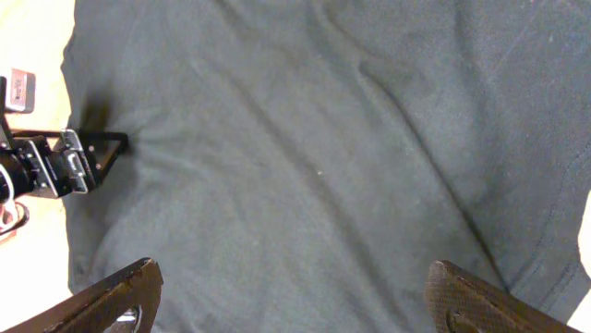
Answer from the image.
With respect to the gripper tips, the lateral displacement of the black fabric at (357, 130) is 5.5 centimeters to the right.
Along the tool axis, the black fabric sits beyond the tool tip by 17.6 centimeters.
